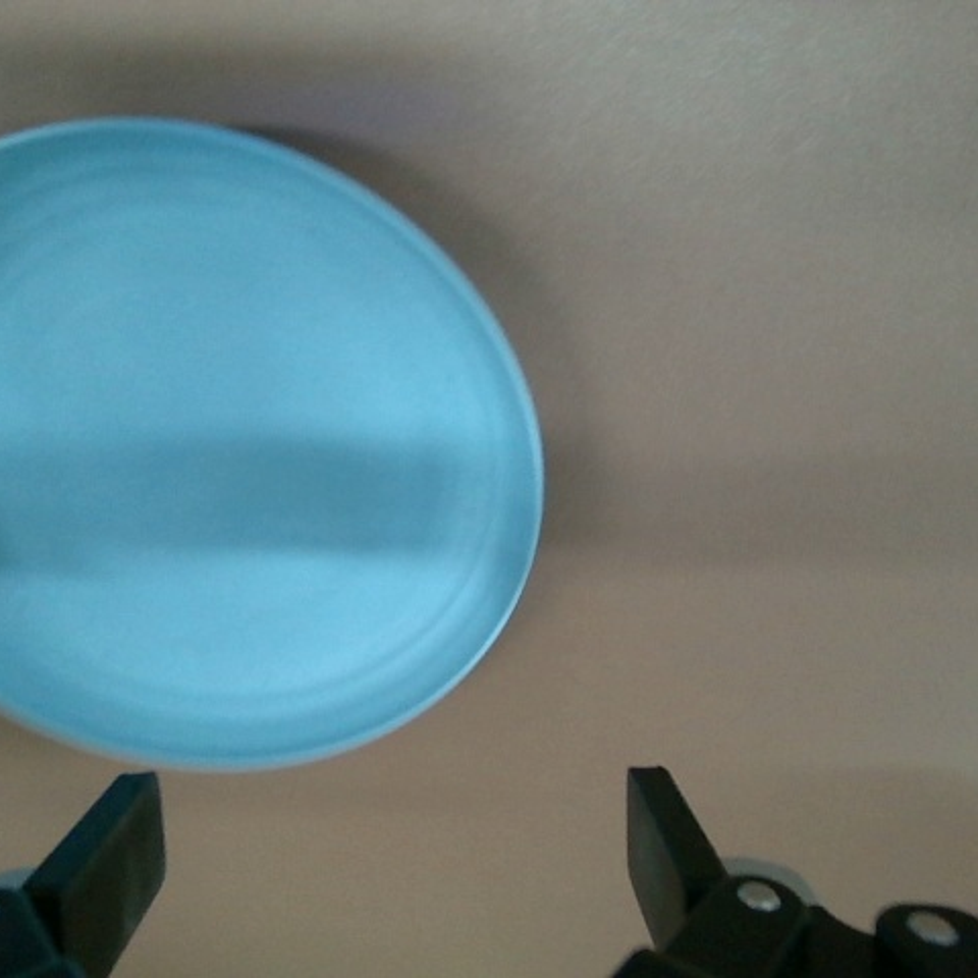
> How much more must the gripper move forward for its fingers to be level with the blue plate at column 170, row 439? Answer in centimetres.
Approximately 8.4 centimetres.
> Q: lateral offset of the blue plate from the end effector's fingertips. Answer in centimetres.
7.3 centimetres left.
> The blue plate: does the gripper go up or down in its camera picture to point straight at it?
Up.
